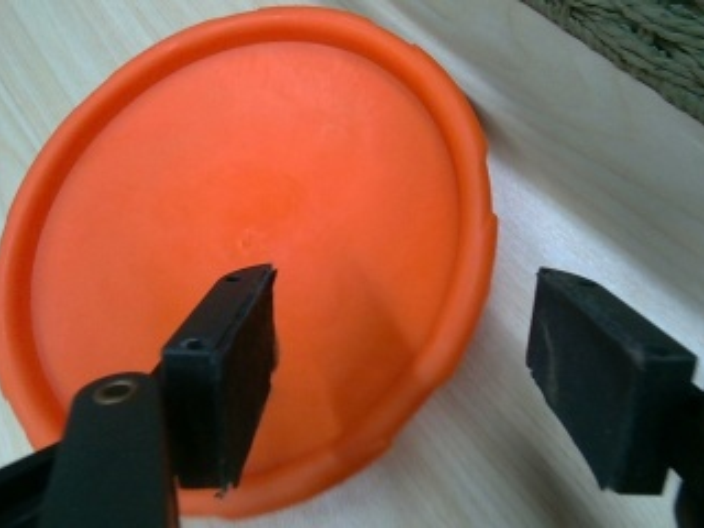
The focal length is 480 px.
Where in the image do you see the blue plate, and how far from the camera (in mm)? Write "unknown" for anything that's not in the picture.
unknown
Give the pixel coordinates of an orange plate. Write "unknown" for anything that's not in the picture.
(254, 221)
